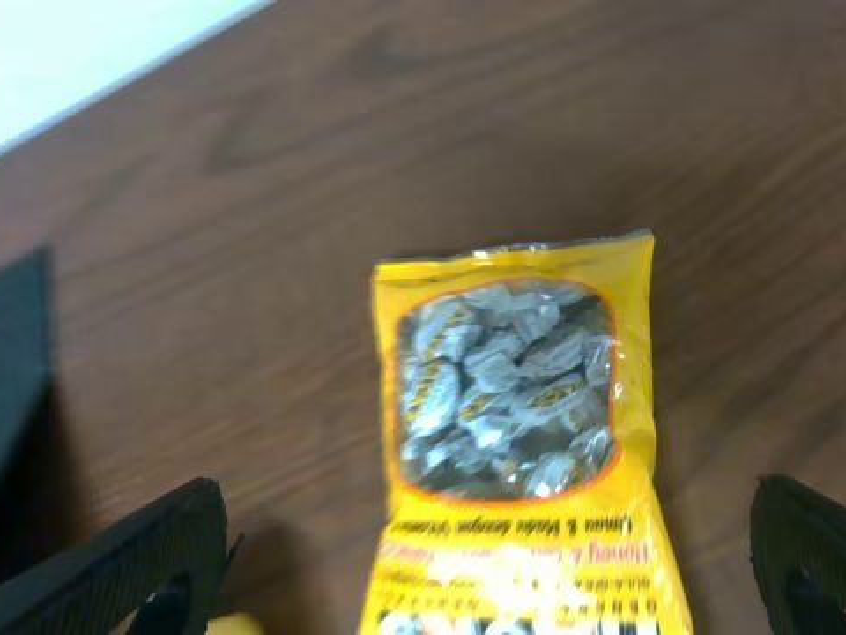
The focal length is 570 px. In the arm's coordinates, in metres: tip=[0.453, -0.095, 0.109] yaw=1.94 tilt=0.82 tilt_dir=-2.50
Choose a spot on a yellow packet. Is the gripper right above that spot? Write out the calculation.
Yellow packet: at (526, 552)
Going straight down, the gripper lands at: (560, 525)
Error right in the image ≈ -0.012 m
Error up in the image ≈ -0.008 m
Image right, in the arm's axes = (cos(yaw), sin(yaw)) = (cos(1.94), sin(1.94)) = (-0.361, 0.933)
Image up, in the arm's axes = (-sin(yaw), cos(yaw)) = (-0.933, -0.361)
Move = error right × image right + error up × image up = -0.012 × (-0.361, 0.933) + (-0.008) × (-0.933, -0.361) = (0.012, -0.008) m
New position = tip + move = (0.453, -0.095) + (0.012, -0.008) = (0.465, -0.103) m
Distance to move = √(0.012² + (-0.008)²) = 0.014 m
Lined up (within 0.02 m)? 0.014 < 0.02, so yes
